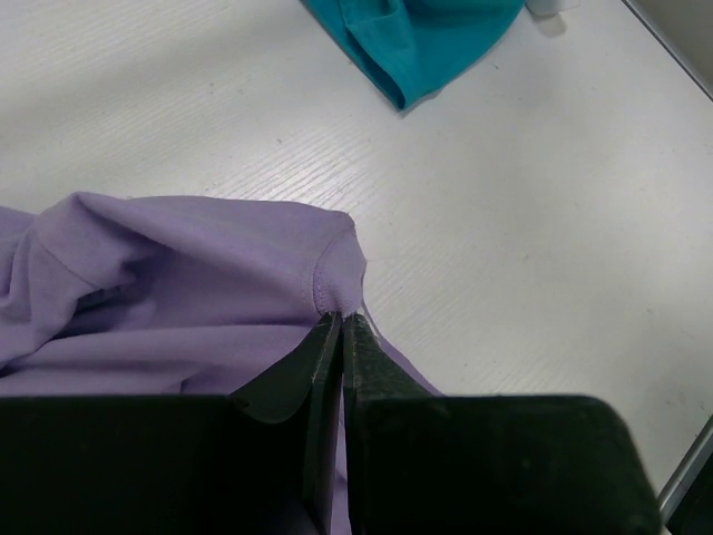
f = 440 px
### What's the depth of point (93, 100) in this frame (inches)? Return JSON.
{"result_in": 10.6}

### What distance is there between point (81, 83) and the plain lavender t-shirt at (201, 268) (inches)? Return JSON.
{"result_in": 6.5}

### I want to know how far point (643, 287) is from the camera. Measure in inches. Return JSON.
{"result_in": 13.2}

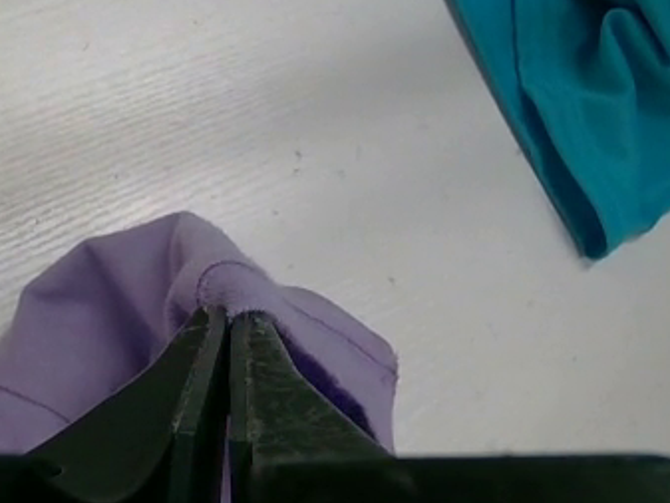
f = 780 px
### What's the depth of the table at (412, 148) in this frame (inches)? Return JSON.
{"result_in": 12.4}

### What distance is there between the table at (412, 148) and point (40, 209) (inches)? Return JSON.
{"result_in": 5.8}

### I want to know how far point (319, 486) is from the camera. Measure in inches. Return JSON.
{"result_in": 1.3}

